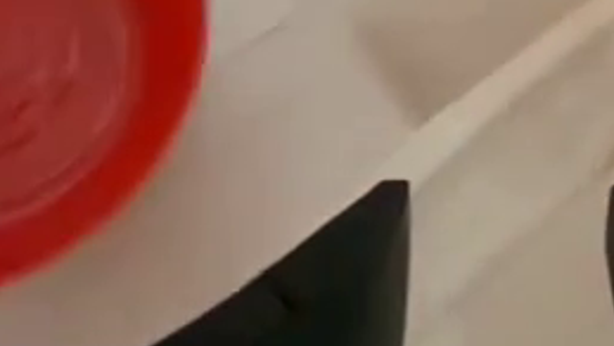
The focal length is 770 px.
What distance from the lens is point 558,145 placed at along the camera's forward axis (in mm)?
230

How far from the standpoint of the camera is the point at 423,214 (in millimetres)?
221

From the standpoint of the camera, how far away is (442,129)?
0.22m

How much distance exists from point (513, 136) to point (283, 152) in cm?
7.0

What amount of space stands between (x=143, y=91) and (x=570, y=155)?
0.13 m

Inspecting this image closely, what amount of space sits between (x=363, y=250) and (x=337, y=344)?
1.8 centimetres

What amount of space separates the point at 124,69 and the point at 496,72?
107mm

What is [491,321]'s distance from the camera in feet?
0.72

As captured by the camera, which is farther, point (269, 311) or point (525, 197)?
point (525, 197)

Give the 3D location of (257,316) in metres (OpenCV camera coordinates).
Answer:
(-0.004, 0.012, 0.069)

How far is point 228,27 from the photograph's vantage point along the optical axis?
0.709 ft

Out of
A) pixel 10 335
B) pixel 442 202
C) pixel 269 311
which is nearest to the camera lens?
pixel 269 311

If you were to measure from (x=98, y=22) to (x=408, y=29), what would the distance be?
0.09 m

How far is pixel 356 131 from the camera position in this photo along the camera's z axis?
22.0cm

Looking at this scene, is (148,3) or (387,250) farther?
(148,3)

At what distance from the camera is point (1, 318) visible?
7.87 inches

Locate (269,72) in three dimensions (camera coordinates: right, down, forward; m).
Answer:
(-0.010, -0.028, 0.217)

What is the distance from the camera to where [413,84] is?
224 millimetres

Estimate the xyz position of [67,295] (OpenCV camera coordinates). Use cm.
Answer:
(-5.7, 2.9, 20.3)

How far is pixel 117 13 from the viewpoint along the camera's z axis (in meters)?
0.21

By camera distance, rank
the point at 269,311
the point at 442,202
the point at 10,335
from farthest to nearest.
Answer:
the point at 442,202 > the point at 10,335 > the point at 269,311

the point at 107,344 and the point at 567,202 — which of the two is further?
the point at 567,202
